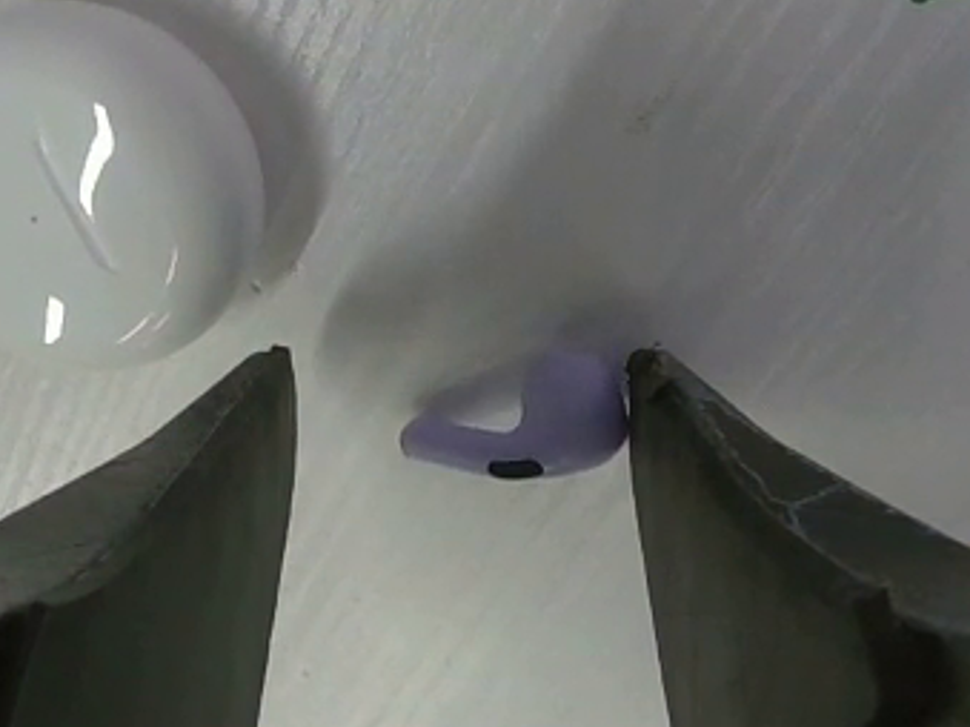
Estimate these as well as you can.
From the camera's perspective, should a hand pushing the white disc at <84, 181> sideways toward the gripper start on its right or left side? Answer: left
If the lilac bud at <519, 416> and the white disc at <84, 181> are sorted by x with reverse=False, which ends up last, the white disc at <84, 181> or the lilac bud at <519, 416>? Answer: the lilac bud
